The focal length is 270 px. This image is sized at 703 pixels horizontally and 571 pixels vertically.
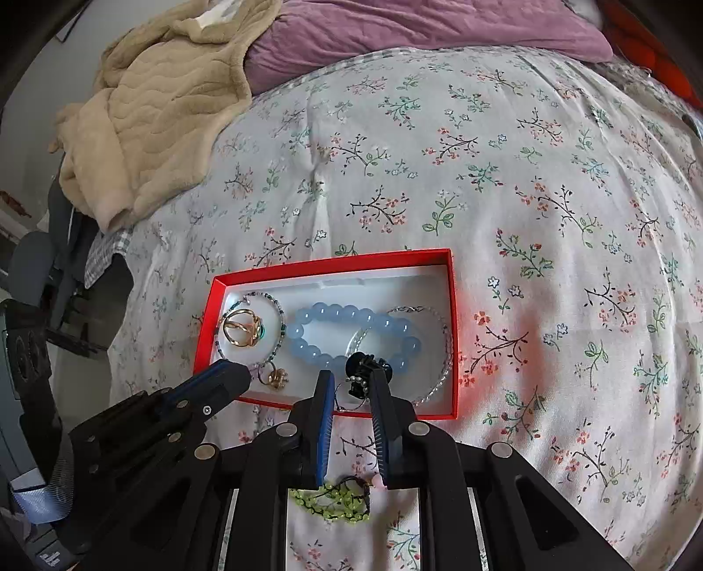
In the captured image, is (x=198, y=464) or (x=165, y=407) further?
(x=165, y=407)

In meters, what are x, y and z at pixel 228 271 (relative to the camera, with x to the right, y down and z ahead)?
(-0.135, -0.041, 0.271)

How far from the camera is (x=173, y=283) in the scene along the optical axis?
34.5cm

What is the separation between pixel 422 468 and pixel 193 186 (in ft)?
1.523

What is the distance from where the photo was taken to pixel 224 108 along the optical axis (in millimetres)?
393

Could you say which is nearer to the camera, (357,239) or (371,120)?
(357,239)

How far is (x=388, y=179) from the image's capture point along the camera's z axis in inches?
9.46

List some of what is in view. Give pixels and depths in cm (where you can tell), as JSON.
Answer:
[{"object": "clear bead bracelet", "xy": [444, 351]}, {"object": "green bead bracelet", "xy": [333, 499]}, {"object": "red jewelry box", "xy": [452, 299], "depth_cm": 13.4}, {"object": "blue bead bracelet", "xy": [325, 314]}, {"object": "small gold ring", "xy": [276, 377]}, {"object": "beige blanket", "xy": [145, 110]}]

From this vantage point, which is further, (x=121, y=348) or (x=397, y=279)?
(x=121, y=348)

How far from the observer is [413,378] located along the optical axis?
14.1 cm

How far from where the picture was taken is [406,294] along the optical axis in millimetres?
161

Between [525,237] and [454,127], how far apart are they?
14.6cm

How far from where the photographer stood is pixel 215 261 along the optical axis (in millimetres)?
285

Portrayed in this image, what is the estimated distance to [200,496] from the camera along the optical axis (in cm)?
4.9

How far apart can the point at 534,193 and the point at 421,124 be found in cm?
14.1

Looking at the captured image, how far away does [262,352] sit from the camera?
183mm

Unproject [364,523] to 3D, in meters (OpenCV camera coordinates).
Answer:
(0.008, 0.155, 0.151)

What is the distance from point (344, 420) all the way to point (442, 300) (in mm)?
108
